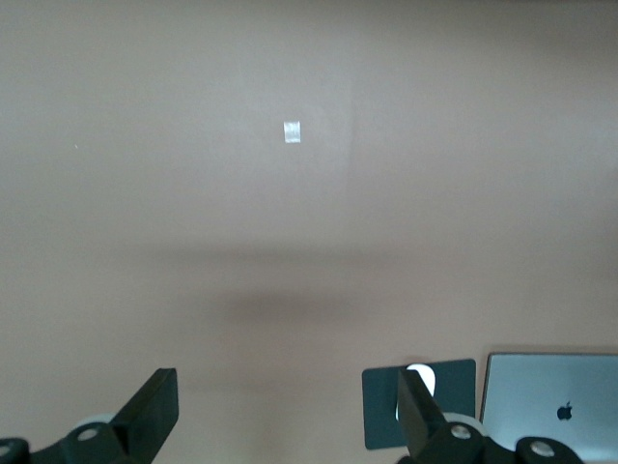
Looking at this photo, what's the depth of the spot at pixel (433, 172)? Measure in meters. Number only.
0.606
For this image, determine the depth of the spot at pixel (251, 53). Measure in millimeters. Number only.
556
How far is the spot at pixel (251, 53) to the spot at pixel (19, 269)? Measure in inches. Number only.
19.6
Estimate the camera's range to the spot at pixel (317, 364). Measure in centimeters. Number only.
65.0
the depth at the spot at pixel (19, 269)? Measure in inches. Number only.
23.2
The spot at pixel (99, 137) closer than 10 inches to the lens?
nope
